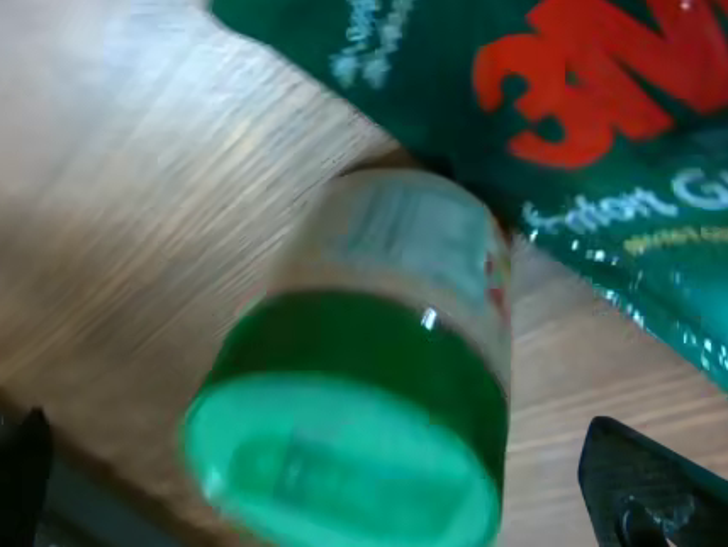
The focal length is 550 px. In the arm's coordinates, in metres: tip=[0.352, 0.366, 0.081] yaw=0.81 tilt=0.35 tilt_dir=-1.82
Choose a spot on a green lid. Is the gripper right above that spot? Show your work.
Green lid: at (355, 394)
Spot straight below the gripper: (326, 409)
Gap right in the image ≈ 0.005 m
Gap up in the image ≈ 0.005 m
Image right, in the arm's axes = (cos(yaw), sin(yaw)) = (cos(0.81), sin(0.81)) = (0.689, 0.724)
Image up, in the arm's axes = (-sin(yaw), cos(yaw)) = (-0.724, 0.689)
Move = gap right × image right + gap up × image up = 0.005 × (0.689, 0.724) + 0.005 × (-0.724, 0.689) = (0.000, 0.007) m
Goal = tip + move = (0.352, 0.366) + (0.000, 0.007) = (0.352, 0.373) m
Distance to move = √(0.000² + 0.007²) = 0.007 m
Lined up (within 0.02 m)? 0.007 < 0.02, so yes
